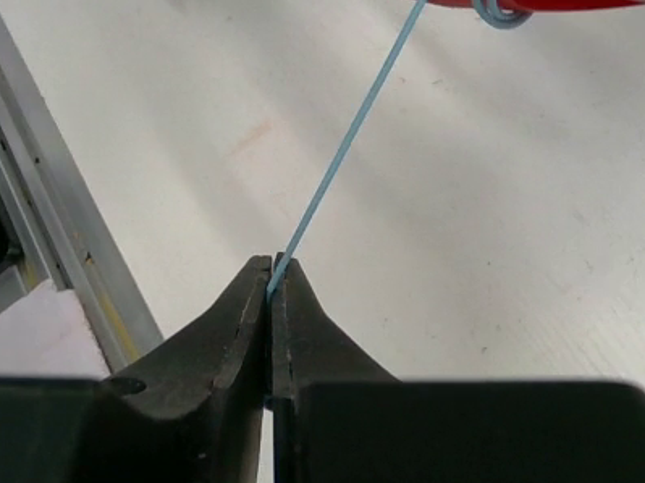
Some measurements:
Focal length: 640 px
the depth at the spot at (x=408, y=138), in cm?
34.2 cm
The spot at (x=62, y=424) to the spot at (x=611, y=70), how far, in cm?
34.7 cm
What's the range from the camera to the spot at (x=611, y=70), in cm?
32.4 cm
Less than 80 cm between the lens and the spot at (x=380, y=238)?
Yes
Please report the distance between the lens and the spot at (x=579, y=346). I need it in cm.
29.3 cm
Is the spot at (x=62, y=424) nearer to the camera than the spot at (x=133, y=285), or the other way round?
The spot at (x=62, y=424)
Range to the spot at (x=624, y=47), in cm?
32.5 cm
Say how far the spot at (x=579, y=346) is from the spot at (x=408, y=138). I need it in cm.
13.4 cm
